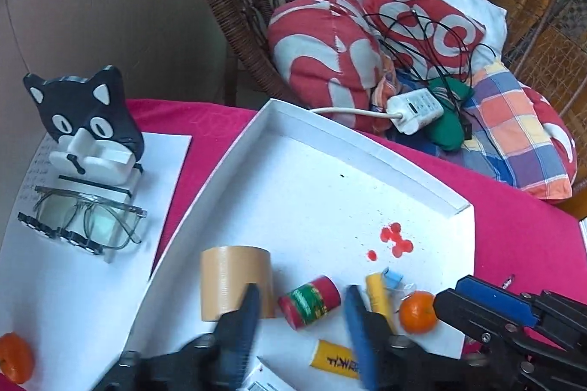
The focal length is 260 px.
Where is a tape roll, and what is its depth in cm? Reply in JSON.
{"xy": [231, 267], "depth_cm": 16.2}
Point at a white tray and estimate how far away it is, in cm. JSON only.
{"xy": [303, 187], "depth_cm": 25.3}
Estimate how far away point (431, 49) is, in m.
0.487
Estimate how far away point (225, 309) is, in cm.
15.3
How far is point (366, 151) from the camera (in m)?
0.258
